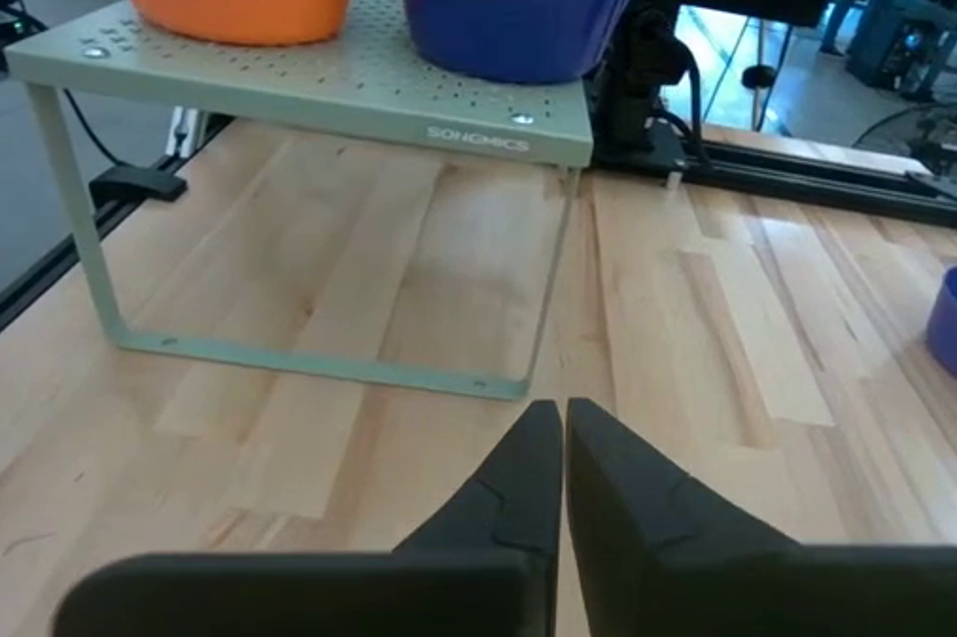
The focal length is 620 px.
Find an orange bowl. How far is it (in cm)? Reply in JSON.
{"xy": [237, 10], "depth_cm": 26.5}
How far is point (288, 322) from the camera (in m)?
0.368
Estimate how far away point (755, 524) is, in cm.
6.4
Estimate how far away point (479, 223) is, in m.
0.490
